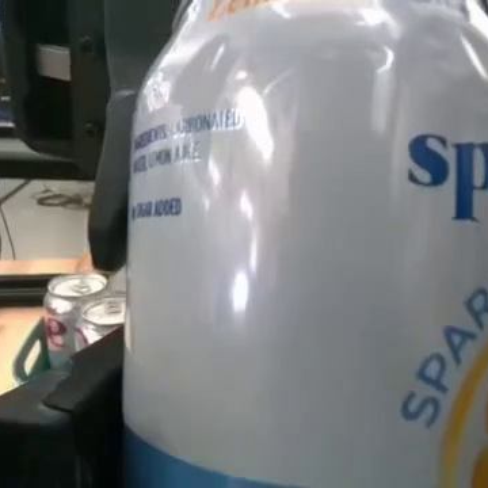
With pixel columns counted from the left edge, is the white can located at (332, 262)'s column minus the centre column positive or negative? Positive
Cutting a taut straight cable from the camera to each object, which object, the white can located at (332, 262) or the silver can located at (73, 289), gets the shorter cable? The white can
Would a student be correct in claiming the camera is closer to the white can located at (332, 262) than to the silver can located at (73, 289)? Yes
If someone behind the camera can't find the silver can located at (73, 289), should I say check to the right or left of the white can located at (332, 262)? Left
